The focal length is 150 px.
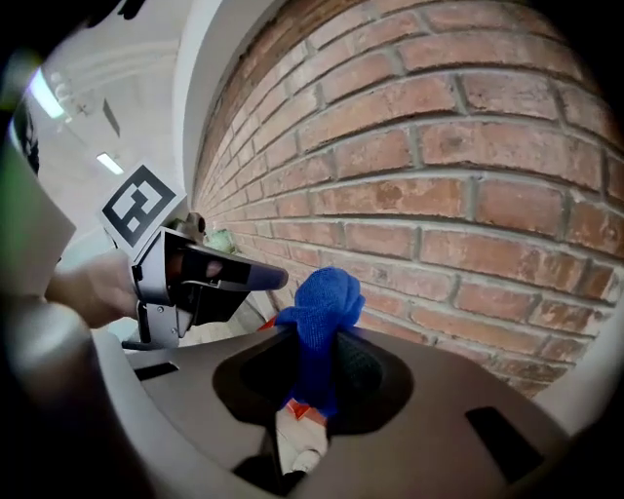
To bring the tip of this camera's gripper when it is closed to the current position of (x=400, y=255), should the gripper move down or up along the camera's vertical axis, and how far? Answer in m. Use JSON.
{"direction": "up", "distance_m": 0.044}

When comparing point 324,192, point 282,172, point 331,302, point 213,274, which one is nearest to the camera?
point 331,302

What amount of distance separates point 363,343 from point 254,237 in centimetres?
56.2

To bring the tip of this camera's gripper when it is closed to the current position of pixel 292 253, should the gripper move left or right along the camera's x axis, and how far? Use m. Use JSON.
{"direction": "left", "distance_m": 0.059}

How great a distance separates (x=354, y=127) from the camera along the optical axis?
0.17 m

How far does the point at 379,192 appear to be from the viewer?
0.19 metres

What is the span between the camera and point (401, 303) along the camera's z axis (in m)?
0.22

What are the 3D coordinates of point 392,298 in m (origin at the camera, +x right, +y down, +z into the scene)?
(0.133, 0.085, 0.233)

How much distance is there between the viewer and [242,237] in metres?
0.68

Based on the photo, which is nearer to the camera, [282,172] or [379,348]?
[379,348]

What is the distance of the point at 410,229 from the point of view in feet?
0.57

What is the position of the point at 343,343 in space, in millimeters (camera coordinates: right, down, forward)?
(17, 57, 80)

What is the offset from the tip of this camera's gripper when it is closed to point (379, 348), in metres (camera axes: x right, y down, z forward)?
(0.040, -0.002, -0.042)

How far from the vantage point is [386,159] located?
16.1 cm

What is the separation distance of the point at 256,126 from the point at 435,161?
1.315 feet

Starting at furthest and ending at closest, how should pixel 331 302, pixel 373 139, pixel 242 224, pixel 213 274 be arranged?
pixel 242 224 → pixel 373 139 → pixel 213 274 → pixel 331 302

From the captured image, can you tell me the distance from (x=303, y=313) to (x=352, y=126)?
236mm

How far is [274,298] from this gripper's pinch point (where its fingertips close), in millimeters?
641

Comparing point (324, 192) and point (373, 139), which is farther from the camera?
point (324, 192)

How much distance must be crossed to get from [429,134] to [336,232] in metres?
0.20

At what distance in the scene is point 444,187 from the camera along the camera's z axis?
0.423 ft

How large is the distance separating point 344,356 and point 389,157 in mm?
213

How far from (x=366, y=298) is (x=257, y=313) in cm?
145.4

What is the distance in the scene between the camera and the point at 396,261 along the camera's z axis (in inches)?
8.11

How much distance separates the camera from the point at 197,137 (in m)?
0.56

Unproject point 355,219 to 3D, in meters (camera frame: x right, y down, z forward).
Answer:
(0.063, -0.048, 0.230)

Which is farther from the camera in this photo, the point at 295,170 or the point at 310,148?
the point at 295,170
